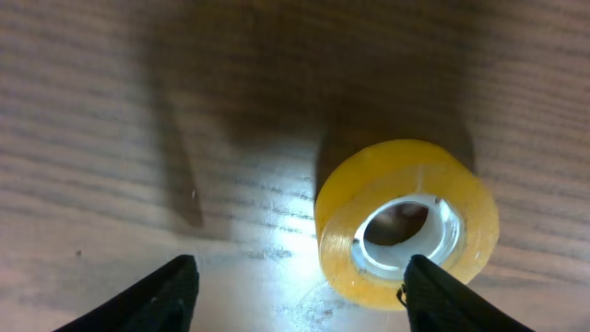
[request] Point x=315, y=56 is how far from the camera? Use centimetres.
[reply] 9 centimetres
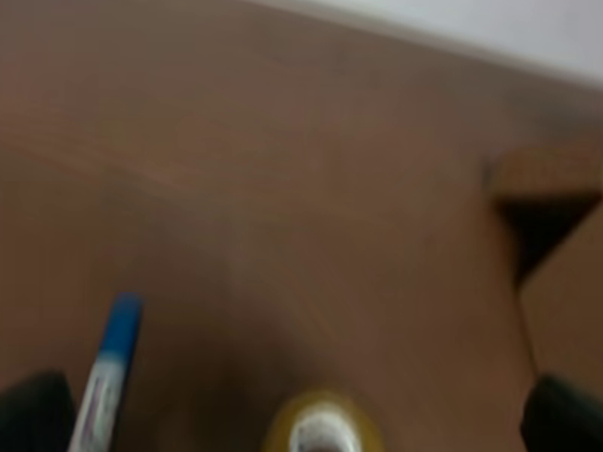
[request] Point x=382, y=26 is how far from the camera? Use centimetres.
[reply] 57 centimetres
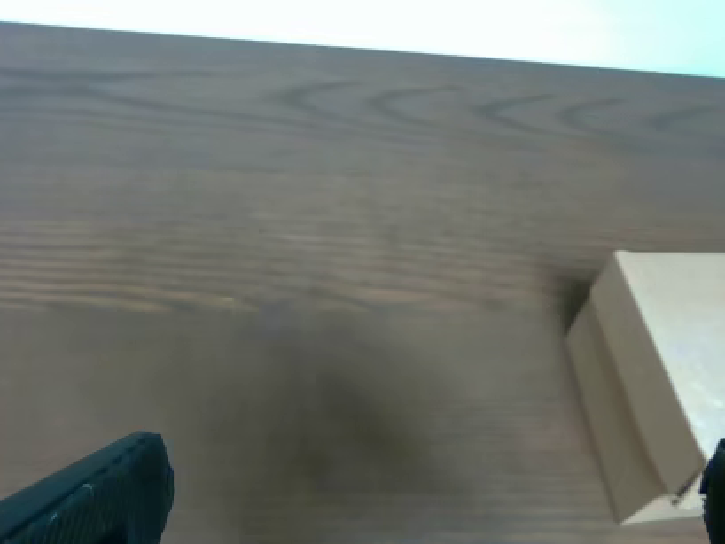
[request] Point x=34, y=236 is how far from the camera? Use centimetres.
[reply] 45 centimetres
